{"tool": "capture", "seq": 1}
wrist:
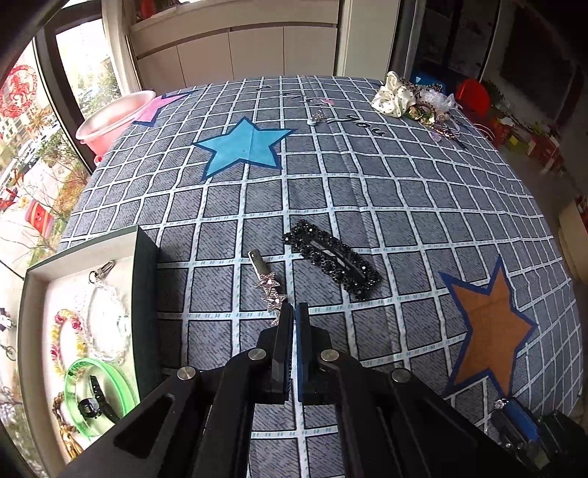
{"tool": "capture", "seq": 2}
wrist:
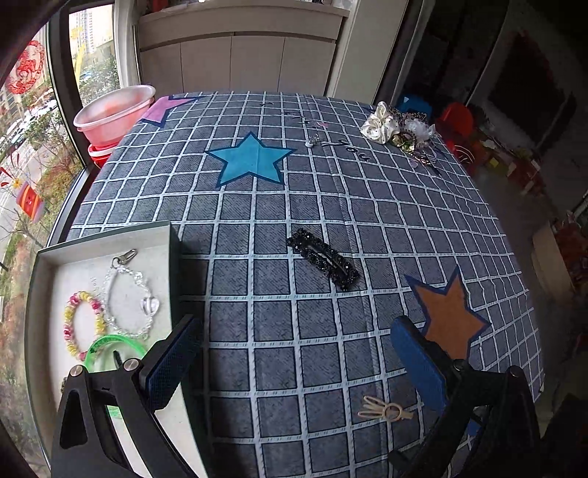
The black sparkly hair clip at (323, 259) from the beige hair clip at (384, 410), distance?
Roughly 15.9 cm.
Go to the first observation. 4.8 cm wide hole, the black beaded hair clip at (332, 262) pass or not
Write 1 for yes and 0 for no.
1
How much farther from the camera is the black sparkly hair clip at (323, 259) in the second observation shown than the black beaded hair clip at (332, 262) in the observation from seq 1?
5.6 cm.
